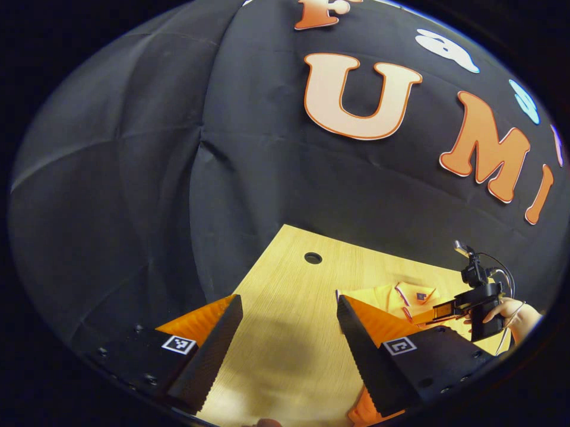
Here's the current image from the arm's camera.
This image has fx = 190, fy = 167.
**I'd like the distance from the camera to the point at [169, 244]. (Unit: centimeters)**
51.9 centimeters

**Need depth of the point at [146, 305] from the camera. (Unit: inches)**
16.4 inches

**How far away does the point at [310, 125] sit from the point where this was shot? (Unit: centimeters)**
52.0 centimeters

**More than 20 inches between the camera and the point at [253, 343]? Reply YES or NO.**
NO

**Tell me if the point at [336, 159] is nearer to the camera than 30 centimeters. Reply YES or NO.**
NO

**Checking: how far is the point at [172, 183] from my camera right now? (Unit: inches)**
19.1 inches

